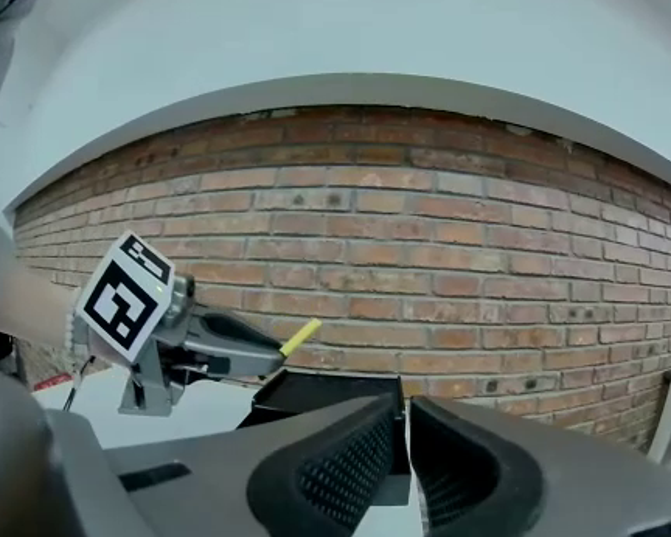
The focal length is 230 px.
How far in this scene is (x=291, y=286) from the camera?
0.548m

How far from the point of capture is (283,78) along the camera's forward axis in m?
0.439

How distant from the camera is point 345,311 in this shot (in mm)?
514

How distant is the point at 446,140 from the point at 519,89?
8.07 inches

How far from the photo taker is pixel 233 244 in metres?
0.592

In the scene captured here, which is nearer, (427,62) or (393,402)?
(393,402)

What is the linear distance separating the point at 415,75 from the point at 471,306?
0.505 meters

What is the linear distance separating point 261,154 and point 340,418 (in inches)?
25.68

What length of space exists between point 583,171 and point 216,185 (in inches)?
39.85

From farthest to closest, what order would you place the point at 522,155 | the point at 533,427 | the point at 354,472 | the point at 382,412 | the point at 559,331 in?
the point at 522,155 > the point at 559,331 > the point at 382,412 > the point at 354,472 > the point at 533,427

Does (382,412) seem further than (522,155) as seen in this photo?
No

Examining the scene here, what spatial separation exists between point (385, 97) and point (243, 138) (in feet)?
1.295

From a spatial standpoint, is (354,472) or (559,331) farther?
(559,331)

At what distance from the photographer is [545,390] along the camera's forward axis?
0.386 metres

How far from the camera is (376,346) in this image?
0.494m

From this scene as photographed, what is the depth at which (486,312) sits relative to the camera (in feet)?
1.443

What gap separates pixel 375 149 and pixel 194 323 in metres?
0.504

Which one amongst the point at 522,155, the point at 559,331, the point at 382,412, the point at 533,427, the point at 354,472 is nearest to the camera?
the point at 533,427

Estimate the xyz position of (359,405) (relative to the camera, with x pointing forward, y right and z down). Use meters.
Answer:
(0.095, 0.008, 0.061)

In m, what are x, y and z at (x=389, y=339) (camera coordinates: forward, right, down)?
(0.488, 0.113, 0.155)

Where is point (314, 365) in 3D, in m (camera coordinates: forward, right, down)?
(0.525, -0.054, 0.221)

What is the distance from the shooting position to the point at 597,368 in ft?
1.133

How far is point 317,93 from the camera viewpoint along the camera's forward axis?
0.481 m
